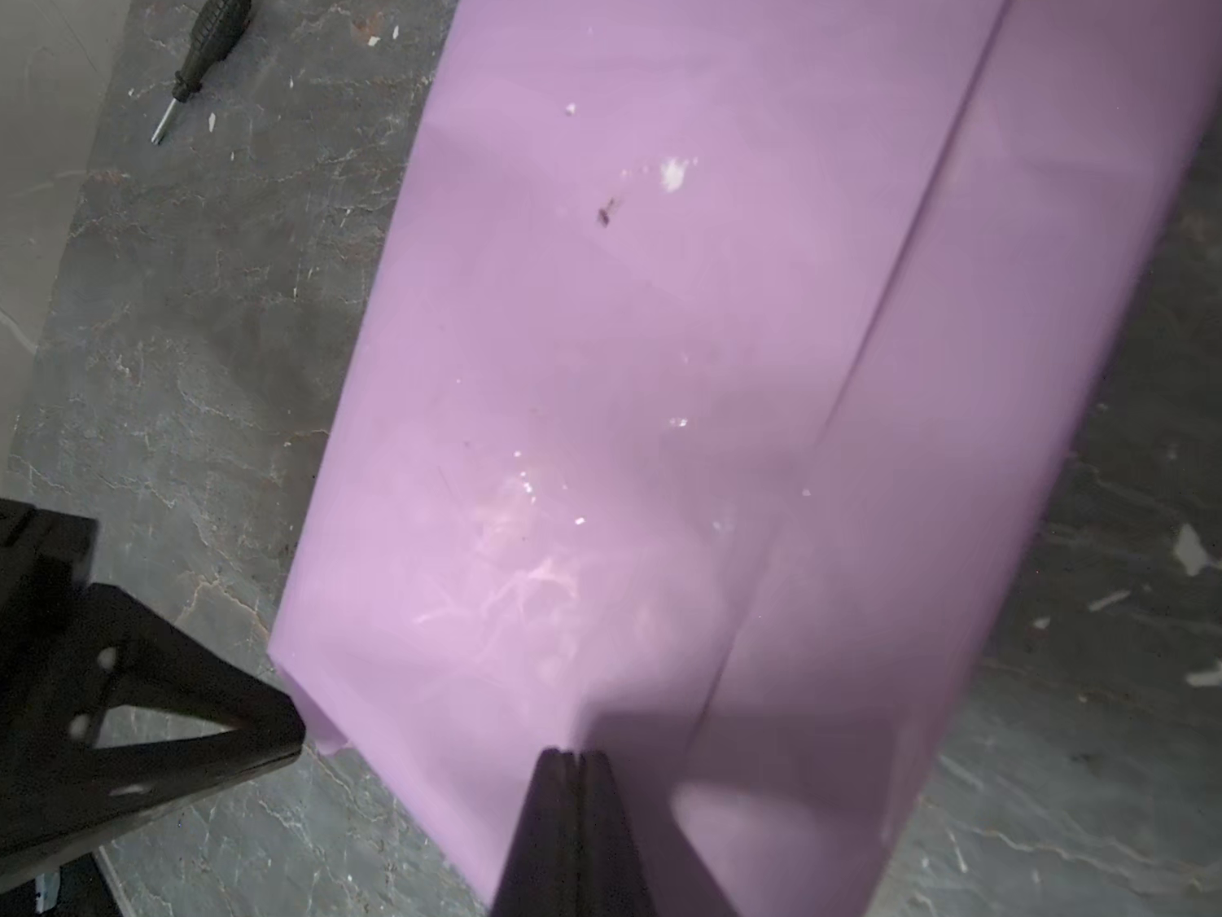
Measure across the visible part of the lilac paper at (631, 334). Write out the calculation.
True size ≈ 13.2 cm
Endpoints: (391, 232), (1038, 509)
Apparent size = √((1038 − 391)² + (509 − 232)²) = 704 px
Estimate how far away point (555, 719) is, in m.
0.10
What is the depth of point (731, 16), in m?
0.09
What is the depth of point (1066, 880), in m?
0.12
